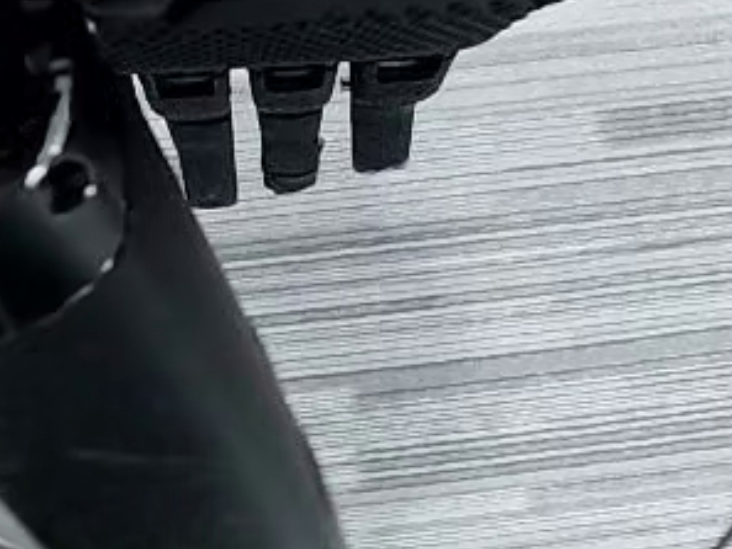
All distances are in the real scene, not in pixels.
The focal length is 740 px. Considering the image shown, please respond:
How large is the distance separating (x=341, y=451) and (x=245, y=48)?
0.56 meters

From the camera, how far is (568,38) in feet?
2.01

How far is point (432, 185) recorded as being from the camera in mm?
600

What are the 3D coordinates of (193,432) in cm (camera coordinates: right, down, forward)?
(-1.9, 1.8, 8.1)

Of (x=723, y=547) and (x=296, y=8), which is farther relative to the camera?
(x=723, y=547)

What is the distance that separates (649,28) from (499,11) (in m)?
0.61

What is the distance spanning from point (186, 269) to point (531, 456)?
603 mm

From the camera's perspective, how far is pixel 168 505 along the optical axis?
0.273ft

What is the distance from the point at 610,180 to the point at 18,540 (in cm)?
54.4

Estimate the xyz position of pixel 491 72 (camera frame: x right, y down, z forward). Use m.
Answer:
(0.093, -0.156, 0.602)

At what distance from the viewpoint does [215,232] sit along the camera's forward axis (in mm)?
566

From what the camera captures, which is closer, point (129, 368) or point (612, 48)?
point (129, 368)

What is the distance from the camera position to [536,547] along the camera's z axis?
650mm

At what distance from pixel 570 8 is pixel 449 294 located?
23.7cm

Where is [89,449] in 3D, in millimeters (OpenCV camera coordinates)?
(-29, 18, 74)

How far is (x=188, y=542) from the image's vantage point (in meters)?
0.09

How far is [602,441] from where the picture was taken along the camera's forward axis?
65.4 centimetres

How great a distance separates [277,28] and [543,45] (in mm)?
579

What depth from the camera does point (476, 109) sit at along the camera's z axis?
602 millimetres

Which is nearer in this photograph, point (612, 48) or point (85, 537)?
point (85, 537)

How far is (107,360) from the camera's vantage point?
70 millimetres
